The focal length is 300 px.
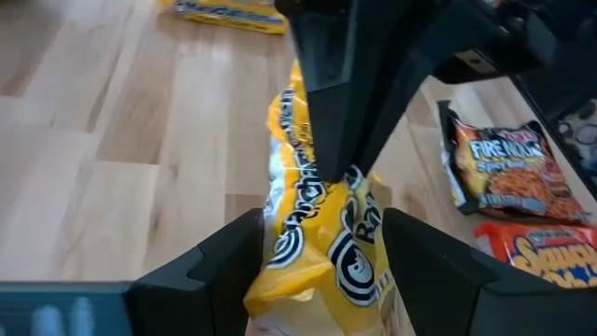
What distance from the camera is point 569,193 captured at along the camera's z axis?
0.898ft

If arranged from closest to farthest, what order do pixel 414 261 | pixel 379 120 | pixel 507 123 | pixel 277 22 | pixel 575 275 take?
pixel 414 261
pixel 379 120
pixel 575 275
pixel 277 22
pixel 507 123

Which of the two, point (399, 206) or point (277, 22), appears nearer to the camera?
point (399, 206)

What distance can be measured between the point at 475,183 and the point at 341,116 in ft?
0.636

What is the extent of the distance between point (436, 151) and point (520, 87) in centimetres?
26.2

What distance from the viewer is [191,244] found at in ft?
0.591

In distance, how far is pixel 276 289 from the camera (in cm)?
8.5

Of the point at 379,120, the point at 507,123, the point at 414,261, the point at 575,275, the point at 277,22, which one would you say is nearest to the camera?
the point at 414,261

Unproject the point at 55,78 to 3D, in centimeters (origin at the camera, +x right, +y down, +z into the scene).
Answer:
(-17.4, -6.4, 21.5)

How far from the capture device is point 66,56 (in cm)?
22.9

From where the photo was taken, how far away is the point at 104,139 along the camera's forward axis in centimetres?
20.0

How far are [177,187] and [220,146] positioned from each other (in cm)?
4.5

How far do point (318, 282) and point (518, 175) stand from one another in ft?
0.826

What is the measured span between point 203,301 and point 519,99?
1.664 ft

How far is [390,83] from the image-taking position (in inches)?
4.41

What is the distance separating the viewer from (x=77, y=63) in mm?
229

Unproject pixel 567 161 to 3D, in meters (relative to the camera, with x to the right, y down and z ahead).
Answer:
(0.329, -0.009, 0.365)

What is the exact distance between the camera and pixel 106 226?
171mm

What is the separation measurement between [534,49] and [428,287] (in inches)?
4.80

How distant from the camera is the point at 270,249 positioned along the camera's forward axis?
10.0cm

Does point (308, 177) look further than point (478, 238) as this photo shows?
No

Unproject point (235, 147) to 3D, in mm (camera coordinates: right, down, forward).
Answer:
(-47, -16, 230)

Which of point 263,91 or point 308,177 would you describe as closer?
point 308,177
